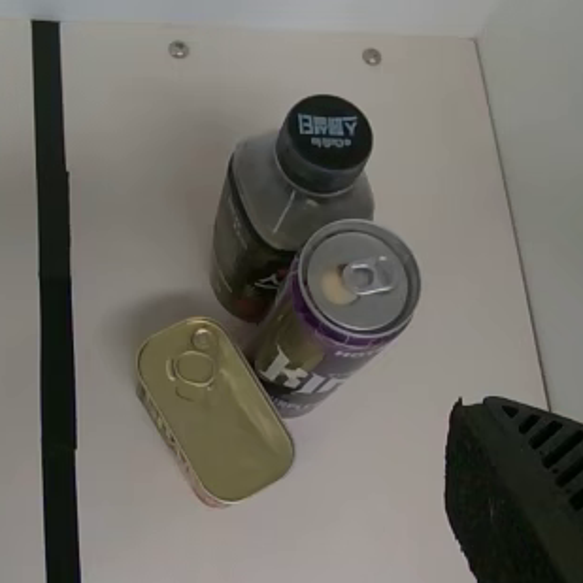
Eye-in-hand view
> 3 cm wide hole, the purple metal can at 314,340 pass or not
No
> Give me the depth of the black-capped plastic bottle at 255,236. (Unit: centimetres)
35.7
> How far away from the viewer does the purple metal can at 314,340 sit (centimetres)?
32.6
